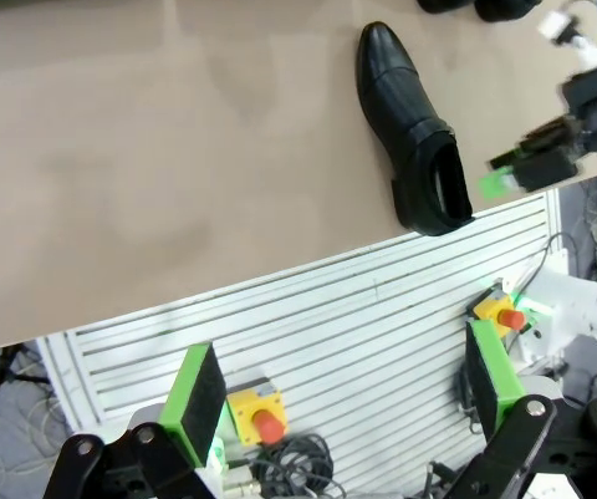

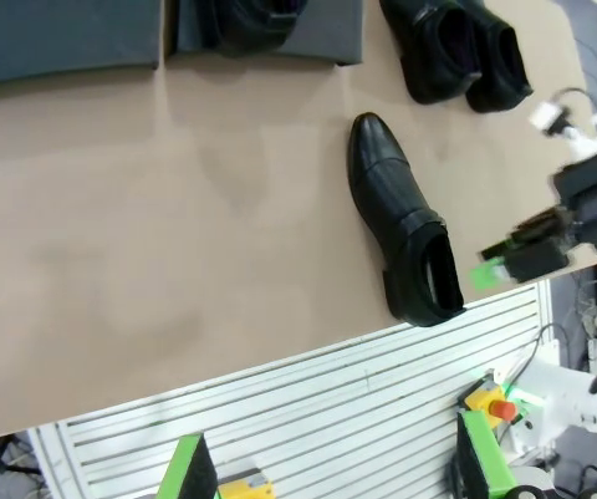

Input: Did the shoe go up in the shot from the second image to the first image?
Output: Yes
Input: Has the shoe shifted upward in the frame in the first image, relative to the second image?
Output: Yes
